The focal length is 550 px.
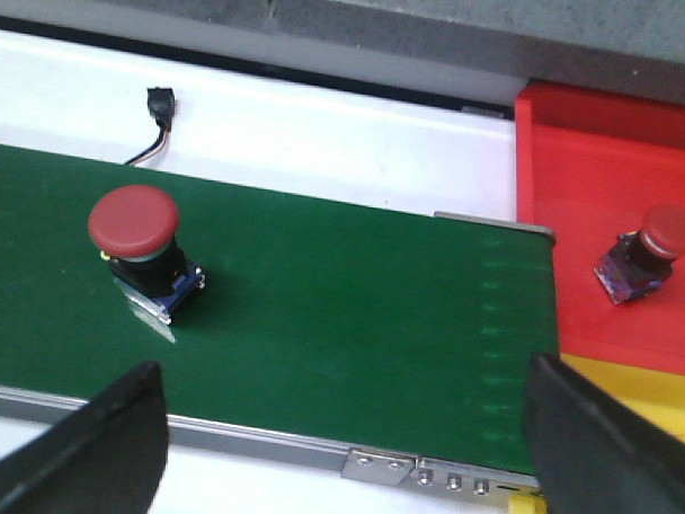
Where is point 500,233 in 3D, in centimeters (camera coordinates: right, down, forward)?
(10.1, -1.5, 35.3)

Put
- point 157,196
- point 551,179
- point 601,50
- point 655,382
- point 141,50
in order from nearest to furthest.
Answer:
point 157,196 → point 655,382 → point 601,50 → point 551,179 → point 141,50

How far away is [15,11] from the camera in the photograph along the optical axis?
0.497 metres

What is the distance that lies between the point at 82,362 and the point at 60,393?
0.71 inches

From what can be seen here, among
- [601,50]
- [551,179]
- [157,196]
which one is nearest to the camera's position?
[157,196]

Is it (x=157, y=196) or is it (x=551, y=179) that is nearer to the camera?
(x=157, y=196)

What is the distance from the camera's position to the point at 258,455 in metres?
0.328

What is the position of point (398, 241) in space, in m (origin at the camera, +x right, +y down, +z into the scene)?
(0.035, -0.009, 0.344)

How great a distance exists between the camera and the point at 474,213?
0.444 meters

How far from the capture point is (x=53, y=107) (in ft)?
1.520

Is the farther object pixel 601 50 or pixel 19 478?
pixel 601 50

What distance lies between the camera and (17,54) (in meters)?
0.494

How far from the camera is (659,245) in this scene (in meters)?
0.355

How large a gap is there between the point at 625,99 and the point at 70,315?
44.3cm

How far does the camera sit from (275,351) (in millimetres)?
301

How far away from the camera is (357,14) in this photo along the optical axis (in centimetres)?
42.7

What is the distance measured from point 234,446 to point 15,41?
1.399ft

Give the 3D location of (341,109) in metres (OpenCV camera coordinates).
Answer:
(0.000, -0.131, 0.492)

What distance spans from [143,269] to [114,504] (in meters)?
0.187

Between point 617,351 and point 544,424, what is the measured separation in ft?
0.958

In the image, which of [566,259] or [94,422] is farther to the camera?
[566,259]

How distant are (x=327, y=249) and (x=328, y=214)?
2.5cm

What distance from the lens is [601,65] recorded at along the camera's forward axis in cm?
43.0
